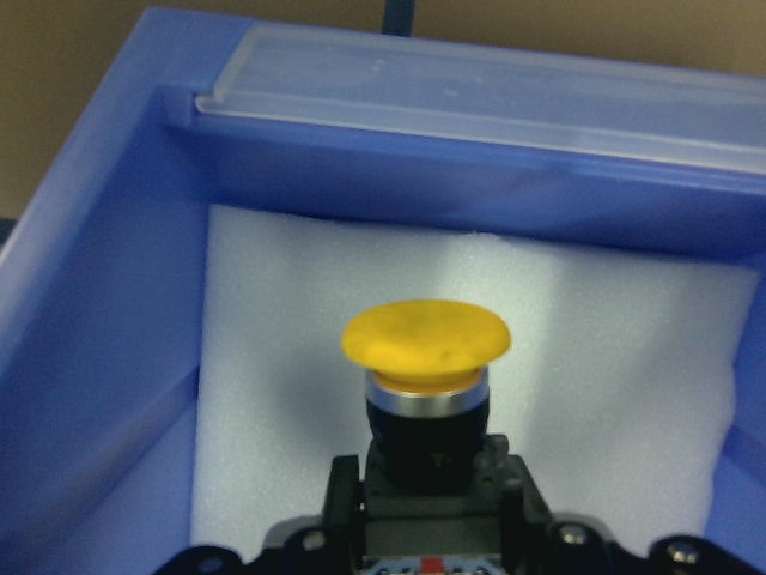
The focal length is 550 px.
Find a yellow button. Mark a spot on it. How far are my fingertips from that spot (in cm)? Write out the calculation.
Where the fingertips would meet: at (427, 492), depth: about 16.0 cm
Yellow button: at (421, 342), depth: about 13.5 cm
Forward = object depth - fingertip depth = 13.5 - 16.0 = -2.5 cm
Right of the fingertips: about -0.3 cm
Down from the fingertips: about -4.6 cm
Total distance = sqrt(forward^2 + right^2 + down^2) = sqrt((-2.5)^2 + (-0.3)^2 + (-4.6)^2) = 5.2 cm
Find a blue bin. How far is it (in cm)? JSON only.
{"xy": [336, 125], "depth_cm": 13.5}
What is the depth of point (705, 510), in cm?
19.4
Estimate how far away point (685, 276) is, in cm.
17.9
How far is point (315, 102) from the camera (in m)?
0.137
